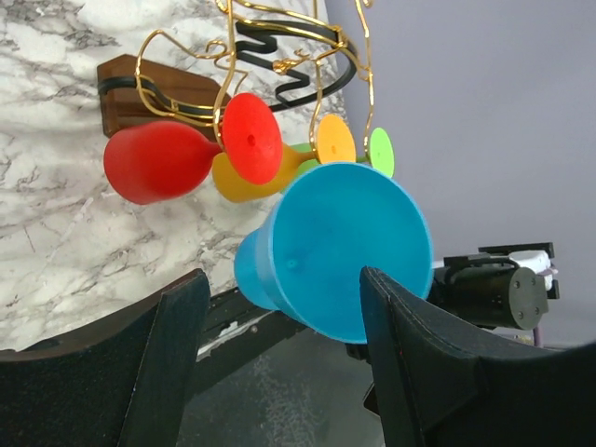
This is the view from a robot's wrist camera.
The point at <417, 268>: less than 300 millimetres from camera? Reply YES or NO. YES
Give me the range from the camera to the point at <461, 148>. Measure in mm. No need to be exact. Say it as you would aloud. eight hundred eight millimetres
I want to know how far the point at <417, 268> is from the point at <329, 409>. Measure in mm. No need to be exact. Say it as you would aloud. six hundred sixty-four millimetres
